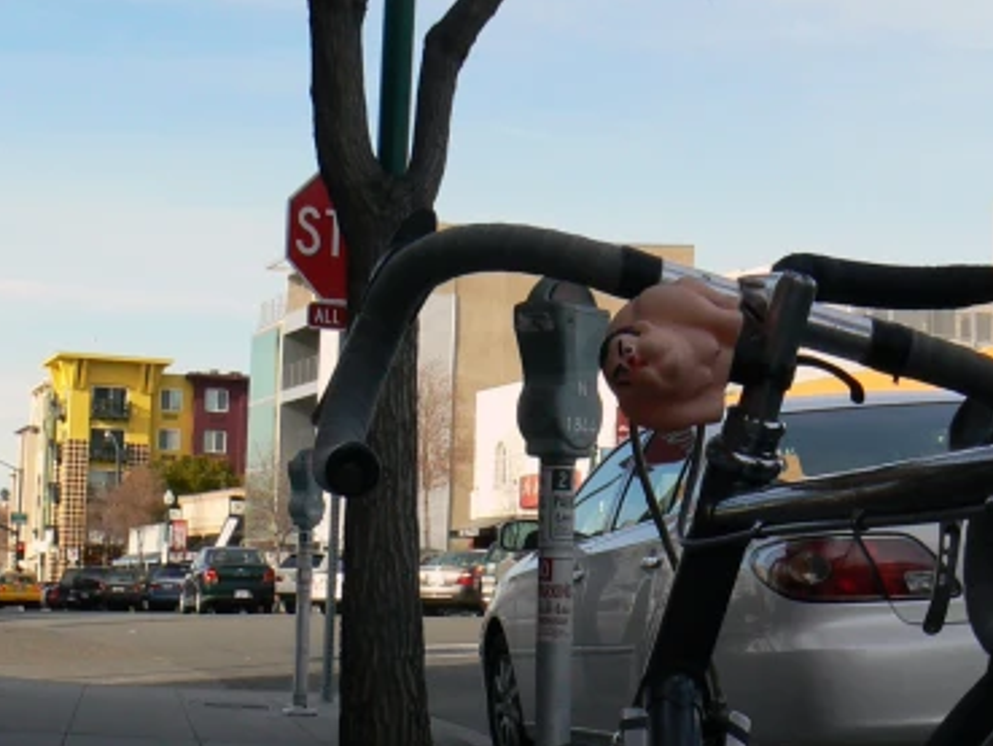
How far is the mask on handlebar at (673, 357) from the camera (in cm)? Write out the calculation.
Edge pixels: (674, 281), (674, 433)
True size ≈ 11.7 cm
Size in the image = 433 - 281 = 152 px
Focal length ≈ 2350 px
Distance = focal length · true size / size in the image = 2350 · 11.7 / 152 = 180.9 cm
